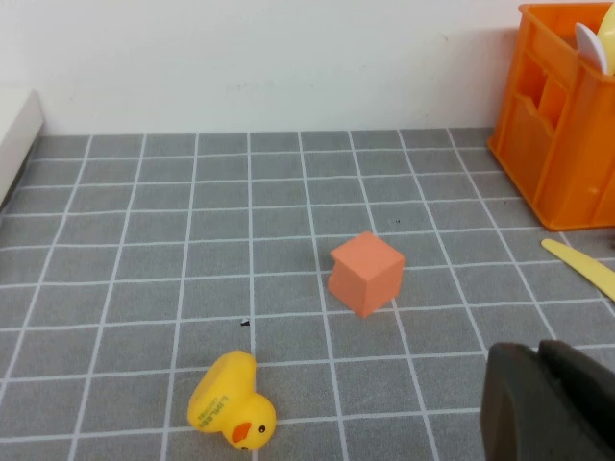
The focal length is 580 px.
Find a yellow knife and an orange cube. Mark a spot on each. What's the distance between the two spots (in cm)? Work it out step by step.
Yellow knife: pixel (599, 274), depth ~ 43.6 cm
Orange cube: pixel (368, 269), depth ~ 38.3 cm
Difference across the image ~ 17.7 cm
Depth difference = 43.6 - 38.3 = 5.3 cm
Distance = sqrt(difference across the image**2 + depth difference**2) = sqrt(17.7**2 + 5.3**2) = 18.5 cm
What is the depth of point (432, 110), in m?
0.586
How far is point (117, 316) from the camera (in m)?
0.397
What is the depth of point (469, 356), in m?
0.375
